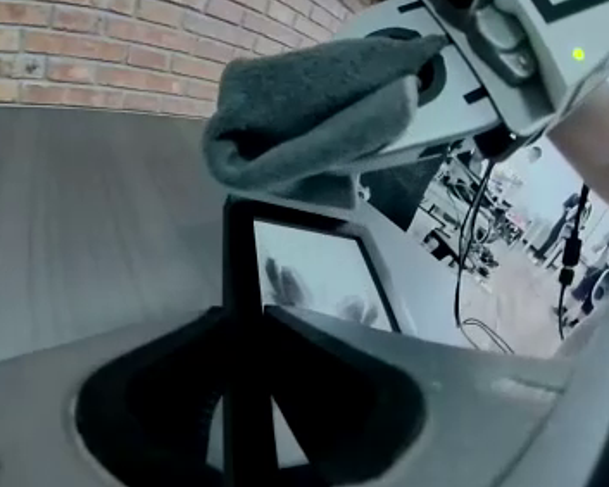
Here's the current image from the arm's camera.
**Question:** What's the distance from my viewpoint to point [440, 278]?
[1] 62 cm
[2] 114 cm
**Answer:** 1

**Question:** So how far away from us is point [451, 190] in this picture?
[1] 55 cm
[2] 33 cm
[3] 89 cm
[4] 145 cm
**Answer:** 4

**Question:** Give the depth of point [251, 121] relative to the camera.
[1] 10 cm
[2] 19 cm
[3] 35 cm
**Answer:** 1

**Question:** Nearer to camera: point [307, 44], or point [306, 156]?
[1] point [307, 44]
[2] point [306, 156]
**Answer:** 2

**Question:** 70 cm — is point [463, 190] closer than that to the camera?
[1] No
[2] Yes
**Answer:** 1

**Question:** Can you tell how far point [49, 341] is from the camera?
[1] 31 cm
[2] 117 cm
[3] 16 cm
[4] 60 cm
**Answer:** 3

